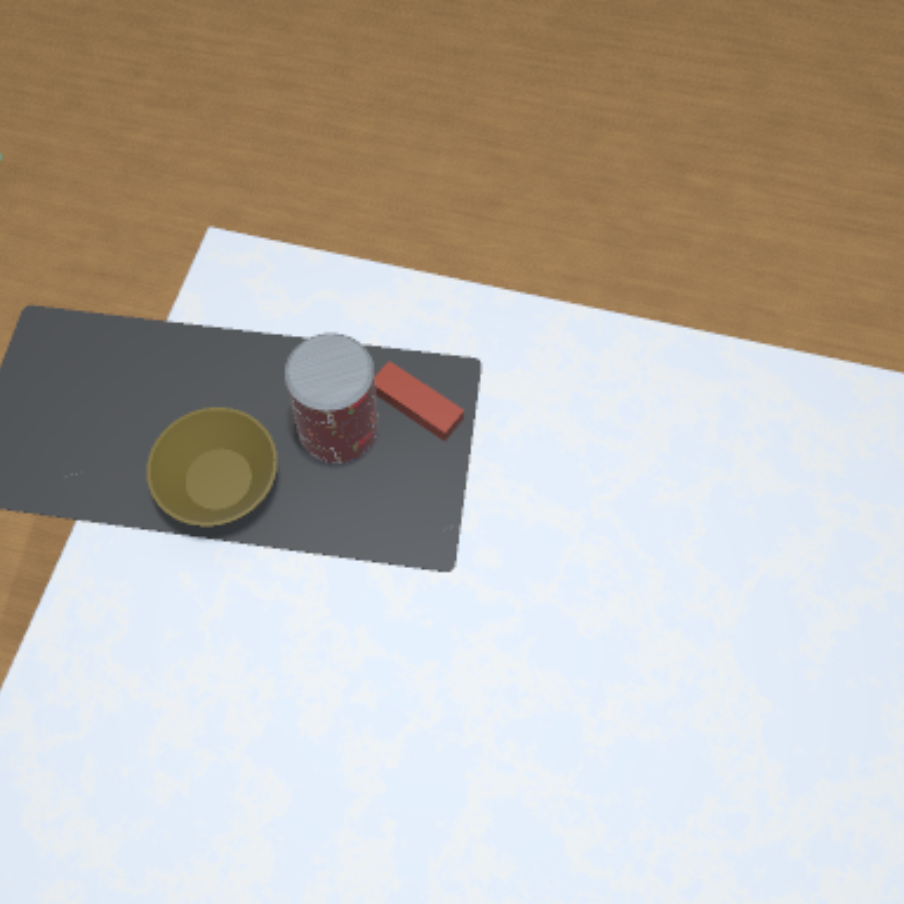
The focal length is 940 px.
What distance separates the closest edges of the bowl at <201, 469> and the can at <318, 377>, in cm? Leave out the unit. 2.5
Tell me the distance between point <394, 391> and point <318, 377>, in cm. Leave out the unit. 11.6
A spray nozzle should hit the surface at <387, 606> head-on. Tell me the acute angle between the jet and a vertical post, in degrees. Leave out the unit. 0
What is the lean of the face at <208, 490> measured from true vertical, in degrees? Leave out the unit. 89
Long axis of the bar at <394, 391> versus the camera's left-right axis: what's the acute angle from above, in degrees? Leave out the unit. 36
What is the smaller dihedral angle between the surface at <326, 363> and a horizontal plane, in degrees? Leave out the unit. 0
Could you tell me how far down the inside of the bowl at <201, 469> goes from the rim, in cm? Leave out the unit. 3.0
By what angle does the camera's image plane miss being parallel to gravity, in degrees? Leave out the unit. 64
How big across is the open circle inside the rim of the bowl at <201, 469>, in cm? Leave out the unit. 10.9
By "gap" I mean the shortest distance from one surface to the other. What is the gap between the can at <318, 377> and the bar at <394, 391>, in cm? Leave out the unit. 1.2
